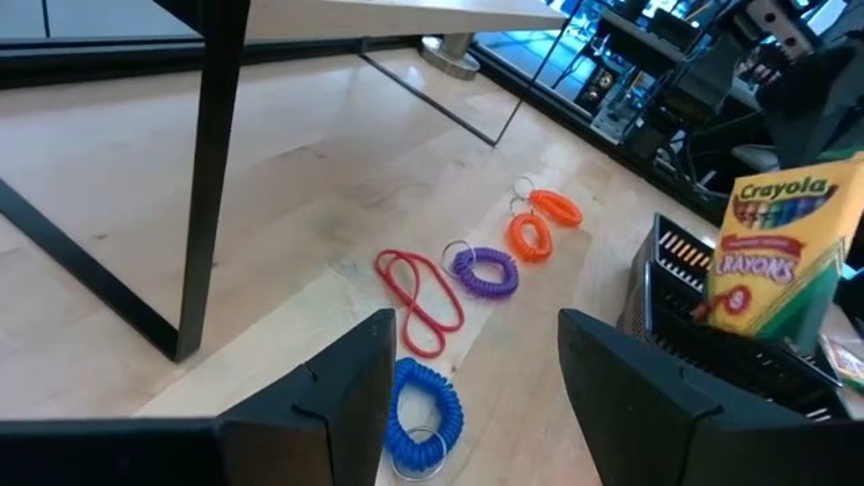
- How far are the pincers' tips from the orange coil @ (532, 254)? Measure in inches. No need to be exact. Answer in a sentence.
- The orange coil @ (532, 254) is located 10 in from the end effector's fingertips.
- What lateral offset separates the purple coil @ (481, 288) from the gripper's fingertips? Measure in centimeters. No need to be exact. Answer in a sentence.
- The lateral shift required before the jaws line up with the purple coil @ (481, 288) is 2 cm to the right.
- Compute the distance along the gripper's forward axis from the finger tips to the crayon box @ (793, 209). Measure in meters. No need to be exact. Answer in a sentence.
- Depth-wise, along the approach, the crayon box @ (793, 209) lies in front of the fingers by 0.12 m.
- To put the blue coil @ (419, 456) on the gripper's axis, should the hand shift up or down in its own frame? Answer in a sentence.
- In gripper coordinates, the vertical direction toward the blue coil @ (419, 456) is down.
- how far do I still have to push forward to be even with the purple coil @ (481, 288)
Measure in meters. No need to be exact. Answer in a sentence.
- Only counting the approach direction, the purple coil @ (481, 288) is forward of the fingertip plane by 0.17 m.
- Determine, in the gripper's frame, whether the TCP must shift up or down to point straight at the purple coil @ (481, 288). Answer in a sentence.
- For pointing at the purple coil @ (481, 288), the required vertical shift in the gripper's frame is down.
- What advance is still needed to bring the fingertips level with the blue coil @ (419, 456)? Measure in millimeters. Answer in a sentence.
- Only counting the approach direction, the blue coil @ (419, 456) is forward of the fingertip plane by 51 mm.
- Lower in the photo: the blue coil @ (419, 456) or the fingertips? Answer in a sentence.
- In the photo, the blue coil @ (419, 456) appears lower than the fingertips.
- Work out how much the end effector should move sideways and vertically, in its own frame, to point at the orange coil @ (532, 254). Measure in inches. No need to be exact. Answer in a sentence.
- The alignment correction needed for the orange coil @ (532, 254) in the tool frame is 3 in to the right and 3 in down.
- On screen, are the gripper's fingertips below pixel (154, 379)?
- No.
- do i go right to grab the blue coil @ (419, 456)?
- no
